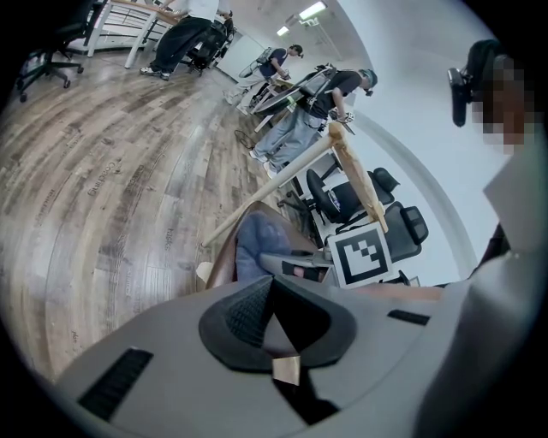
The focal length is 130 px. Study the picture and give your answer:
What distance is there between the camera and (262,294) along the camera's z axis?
0.09m

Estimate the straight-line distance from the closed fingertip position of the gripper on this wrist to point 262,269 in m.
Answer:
0.11

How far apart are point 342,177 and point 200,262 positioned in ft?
5.63

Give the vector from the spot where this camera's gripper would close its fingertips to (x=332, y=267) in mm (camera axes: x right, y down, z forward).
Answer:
(60, 4, 24)

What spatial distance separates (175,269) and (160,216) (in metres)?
0.25

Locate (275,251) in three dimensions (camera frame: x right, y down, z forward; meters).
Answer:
(0.004, 0.061, 0.222)

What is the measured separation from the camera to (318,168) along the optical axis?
1.65 meters

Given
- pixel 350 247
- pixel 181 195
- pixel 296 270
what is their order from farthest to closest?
1. pixel 181 195
2. pixel 296 270
3. pixel 350 247

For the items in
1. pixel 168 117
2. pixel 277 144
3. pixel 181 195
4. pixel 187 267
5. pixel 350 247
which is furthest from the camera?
pixel 277 144

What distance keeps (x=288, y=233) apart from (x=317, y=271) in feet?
0.73

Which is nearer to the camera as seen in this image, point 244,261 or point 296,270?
point 296,270

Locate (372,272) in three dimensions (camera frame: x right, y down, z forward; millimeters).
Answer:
(110, 61, 115)

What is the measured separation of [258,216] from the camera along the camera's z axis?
0.25 metres

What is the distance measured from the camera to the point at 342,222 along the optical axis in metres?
1.21

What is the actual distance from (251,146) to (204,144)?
773 millimetres

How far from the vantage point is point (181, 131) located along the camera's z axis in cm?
76.9

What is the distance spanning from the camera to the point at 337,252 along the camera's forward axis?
13.4 cm

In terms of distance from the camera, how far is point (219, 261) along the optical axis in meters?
0.19

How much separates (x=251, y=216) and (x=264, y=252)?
7.7 cm

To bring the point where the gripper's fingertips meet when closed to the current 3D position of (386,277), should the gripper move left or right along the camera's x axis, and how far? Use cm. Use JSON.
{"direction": "right", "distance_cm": 11.8}

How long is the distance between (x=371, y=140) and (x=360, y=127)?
1.020 feet

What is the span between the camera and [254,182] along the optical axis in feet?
3.96

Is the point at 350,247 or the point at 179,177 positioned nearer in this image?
the point at 350,247

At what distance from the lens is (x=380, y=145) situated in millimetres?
1233

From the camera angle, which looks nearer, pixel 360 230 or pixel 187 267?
pixel 360 230

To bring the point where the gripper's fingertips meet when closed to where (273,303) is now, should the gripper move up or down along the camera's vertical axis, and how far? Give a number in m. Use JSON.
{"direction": "down", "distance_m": 0.020}

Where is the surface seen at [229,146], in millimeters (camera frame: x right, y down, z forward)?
(-434, -712, 1179)
